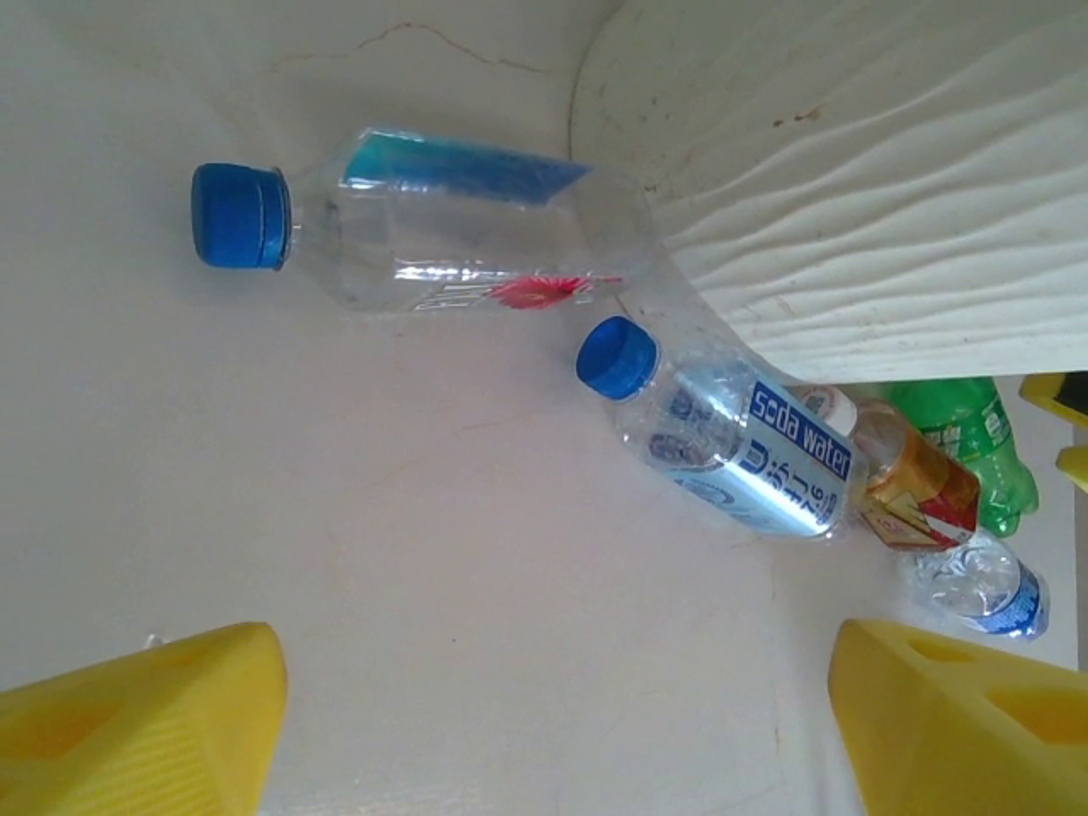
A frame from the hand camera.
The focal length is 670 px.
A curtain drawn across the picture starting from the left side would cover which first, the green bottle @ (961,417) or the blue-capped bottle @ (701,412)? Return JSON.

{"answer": "the blue-capped bottle"}

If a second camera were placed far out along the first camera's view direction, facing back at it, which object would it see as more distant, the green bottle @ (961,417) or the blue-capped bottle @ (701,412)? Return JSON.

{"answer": "the blue-capped bottle"}

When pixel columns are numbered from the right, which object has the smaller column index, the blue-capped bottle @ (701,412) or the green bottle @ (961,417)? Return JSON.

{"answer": "the green bottle"}

